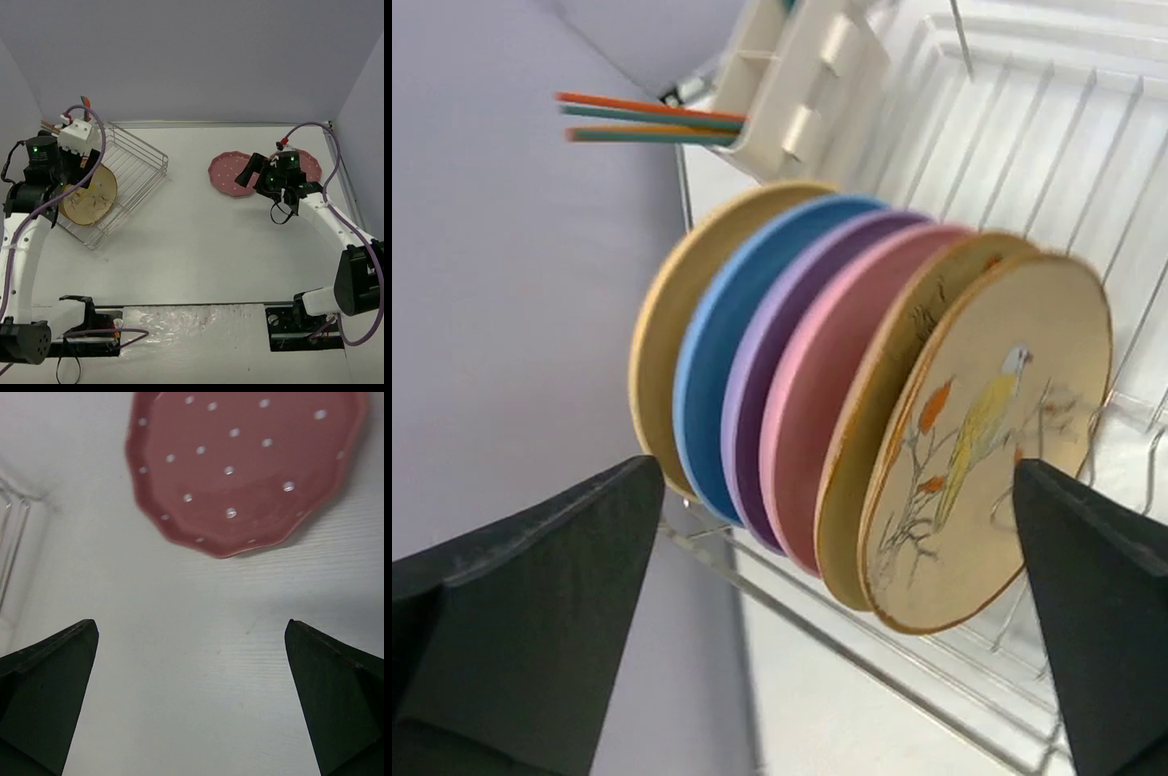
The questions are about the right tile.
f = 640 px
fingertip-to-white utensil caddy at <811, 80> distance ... 0.316 m
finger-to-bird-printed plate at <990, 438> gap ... 0.182 m
